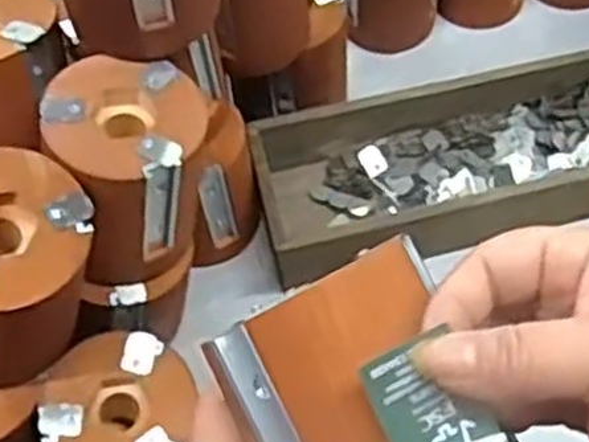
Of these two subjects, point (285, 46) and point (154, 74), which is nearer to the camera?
point (154, 74)

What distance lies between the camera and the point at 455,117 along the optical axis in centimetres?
65.4

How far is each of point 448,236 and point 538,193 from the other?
66 mm

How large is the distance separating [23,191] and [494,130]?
36.1 cm

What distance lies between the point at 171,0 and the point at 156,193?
0.095 m

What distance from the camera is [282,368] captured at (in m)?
0.281

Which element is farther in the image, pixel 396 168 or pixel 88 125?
pixel 396 168

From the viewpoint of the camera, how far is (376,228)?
1.951 ft

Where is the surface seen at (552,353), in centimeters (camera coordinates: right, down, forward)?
(6.9, 3.5, 24.2)

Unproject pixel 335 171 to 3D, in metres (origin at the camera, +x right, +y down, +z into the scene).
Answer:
(0.030, -0.036, 0.652)

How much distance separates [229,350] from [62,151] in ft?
0.592

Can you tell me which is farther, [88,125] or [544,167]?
[544,167]

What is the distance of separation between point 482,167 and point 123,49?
281 millimetres

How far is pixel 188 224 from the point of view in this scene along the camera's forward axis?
0.510 m

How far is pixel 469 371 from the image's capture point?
254 millimetres

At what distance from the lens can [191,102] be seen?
46.1 centimetres

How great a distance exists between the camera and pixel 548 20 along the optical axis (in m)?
0.739

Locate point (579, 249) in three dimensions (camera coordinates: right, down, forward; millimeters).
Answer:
(84, 8, 266)

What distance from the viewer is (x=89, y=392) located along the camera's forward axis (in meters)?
0.488

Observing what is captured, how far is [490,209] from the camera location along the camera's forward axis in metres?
0.593

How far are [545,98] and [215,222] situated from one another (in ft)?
0.843
